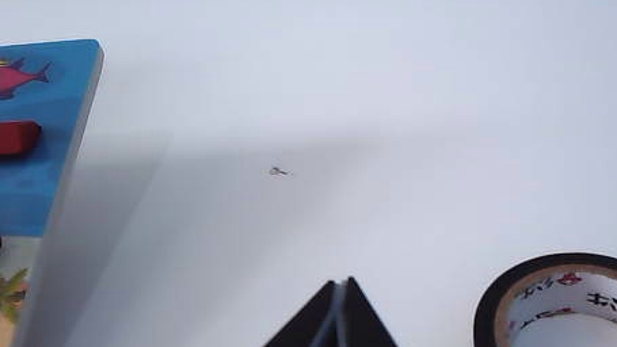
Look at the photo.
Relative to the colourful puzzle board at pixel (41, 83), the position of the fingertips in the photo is lower.
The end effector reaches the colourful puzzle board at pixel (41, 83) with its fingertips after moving 0.124 metres to the left, 0.015 metres up and 0.127 metres forward.
